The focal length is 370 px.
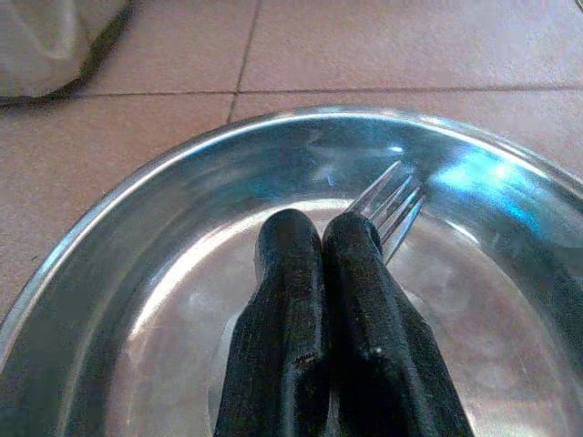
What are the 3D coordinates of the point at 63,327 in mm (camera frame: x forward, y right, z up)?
(109, -70, -33)

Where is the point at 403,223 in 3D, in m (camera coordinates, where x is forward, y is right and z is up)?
(0.136, 0.040, -0.002)

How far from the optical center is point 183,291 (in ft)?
0.41

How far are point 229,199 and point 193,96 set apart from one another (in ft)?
0.26

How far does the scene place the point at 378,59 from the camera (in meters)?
0.19

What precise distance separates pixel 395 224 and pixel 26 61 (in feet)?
0.56

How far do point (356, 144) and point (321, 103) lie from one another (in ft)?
0.17

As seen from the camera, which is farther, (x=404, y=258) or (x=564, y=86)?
(x=564, y=86)

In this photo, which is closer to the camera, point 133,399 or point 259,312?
point 259,312

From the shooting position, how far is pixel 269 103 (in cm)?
18.2

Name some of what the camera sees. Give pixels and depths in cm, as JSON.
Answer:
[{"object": "fork", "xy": [394, 201], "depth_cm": 13.6}, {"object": "plate", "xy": [138, 188], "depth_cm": 13.0}]

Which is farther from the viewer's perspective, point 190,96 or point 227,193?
point 190,96

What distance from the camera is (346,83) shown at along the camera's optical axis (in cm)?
18.5

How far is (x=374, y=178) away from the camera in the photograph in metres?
0.14

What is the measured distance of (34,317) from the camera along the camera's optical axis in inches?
4.15

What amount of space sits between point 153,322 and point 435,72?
0.17 metres

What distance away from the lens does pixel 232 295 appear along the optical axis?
0.12m

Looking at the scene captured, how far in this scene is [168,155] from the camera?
0.14 meters
